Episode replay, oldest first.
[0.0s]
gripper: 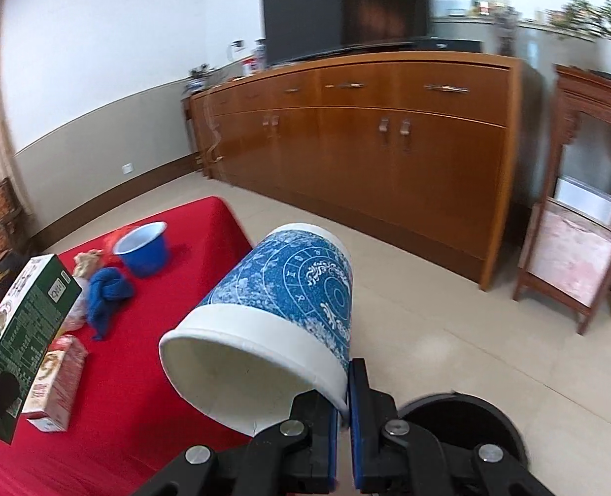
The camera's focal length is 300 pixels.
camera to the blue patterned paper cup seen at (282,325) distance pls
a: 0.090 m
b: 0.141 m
a
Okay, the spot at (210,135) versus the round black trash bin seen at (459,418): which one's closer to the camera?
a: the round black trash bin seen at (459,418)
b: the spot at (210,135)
a
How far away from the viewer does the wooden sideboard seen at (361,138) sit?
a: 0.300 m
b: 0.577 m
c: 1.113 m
c
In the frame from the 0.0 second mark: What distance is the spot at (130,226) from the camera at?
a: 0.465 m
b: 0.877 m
a
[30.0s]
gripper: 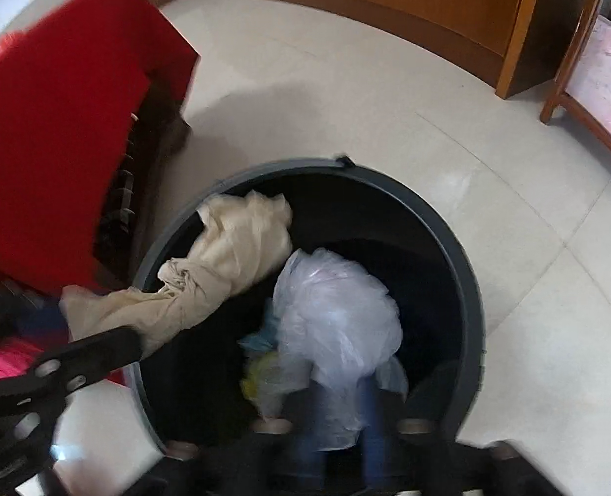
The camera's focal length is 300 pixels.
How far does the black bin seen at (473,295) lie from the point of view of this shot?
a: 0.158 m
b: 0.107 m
a
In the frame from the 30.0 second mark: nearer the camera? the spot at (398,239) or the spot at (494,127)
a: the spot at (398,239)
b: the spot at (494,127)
a
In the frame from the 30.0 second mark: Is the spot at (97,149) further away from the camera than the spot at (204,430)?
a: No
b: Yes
b
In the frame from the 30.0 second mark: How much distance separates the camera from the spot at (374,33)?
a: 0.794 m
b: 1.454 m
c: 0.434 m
a
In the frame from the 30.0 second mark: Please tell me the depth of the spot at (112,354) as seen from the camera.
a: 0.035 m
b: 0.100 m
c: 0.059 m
b
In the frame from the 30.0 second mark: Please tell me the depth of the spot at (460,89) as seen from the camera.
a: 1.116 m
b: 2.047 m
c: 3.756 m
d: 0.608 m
d
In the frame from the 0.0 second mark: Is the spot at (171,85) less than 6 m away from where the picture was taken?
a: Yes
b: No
a
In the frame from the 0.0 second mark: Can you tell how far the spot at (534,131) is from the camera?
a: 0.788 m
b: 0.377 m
a
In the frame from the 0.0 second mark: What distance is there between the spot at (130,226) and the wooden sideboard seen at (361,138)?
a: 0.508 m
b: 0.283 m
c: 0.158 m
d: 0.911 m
d
